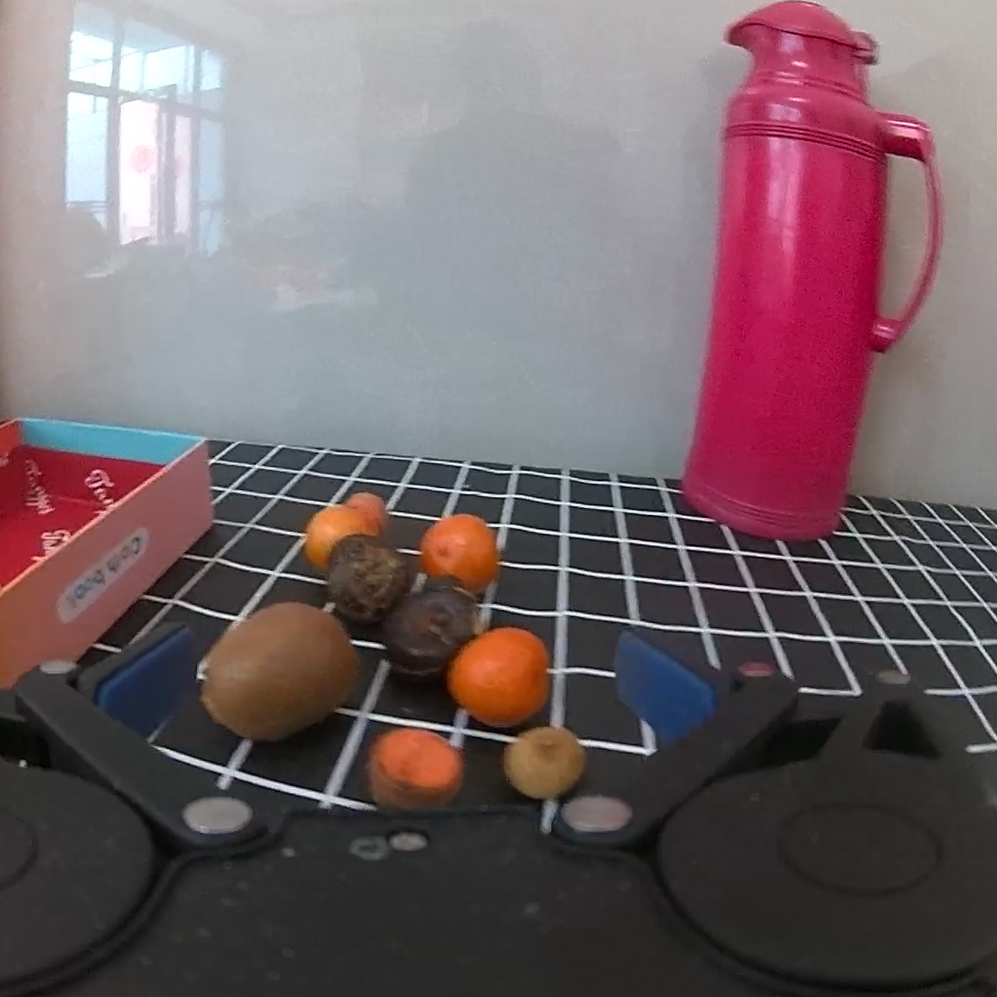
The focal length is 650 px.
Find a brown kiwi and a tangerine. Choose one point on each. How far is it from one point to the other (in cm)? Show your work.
Brown kiwi: pixel (282, 682), depth: about 22.0 cm
Tangerine: pixel (498, 676), depth: about 23.3 cm
Difference across the image: about 7.9 cm
Depth difference = 23.3 - 22.0 = 1.3 cm
Total distance = sqrt(difference across the image^2 + depth difference^2) = sqrt(7.9^2 + 1.3^2) = 8.0 cm
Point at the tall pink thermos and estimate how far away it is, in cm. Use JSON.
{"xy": [805, 280], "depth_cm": 34.8}
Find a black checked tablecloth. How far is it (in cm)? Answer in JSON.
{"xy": [814, 608], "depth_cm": 32.0}
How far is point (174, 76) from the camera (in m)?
0.480
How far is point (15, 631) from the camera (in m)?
0.220
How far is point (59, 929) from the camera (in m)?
0.037
